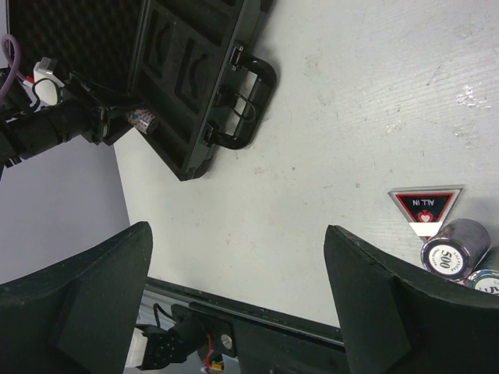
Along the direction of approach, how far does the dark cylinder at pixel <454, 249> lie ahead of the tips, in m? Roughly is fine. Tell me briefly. 0.06 metres or so.
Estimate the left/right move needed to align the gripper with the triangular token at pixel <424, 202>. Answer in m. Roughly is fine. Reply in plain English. 0.19 metres to the right to line up with the triangular token at pixel <424, 202>.
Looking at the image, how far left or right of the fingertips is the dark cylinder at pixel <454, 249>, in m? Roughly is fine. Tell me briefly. Around 0.18 metres to the right.
